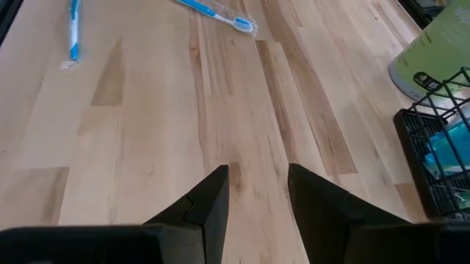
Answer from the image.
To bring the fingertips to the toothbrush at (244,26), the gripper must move 5 millimeters left, 83 millimeters up and 325 millimeters forward.
